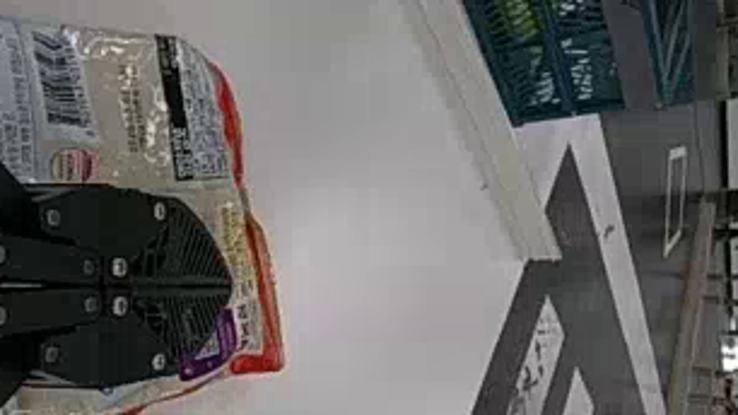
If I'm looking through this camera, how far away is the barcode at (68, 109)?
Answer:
7.6 inches
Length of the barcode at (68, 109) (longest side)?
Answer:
1.3 inches
